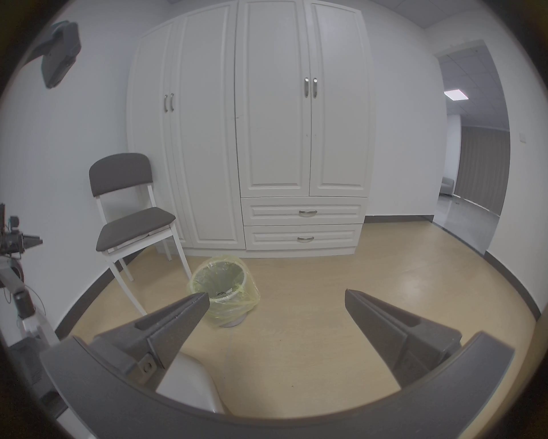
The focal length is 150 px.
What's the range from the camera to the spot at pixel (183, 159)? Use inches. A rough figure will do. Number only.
29

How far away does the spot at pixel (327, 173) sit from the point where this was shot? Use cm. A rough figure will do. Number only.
79

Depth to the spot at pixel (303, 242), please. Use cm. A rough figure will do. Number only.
97

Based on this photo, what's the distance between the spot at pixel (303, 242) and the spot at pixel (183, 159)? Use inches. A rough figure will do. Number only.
36

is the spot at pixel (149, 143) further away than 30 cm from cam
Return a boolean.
True

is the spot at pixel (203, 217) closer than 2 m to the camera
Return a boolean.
True

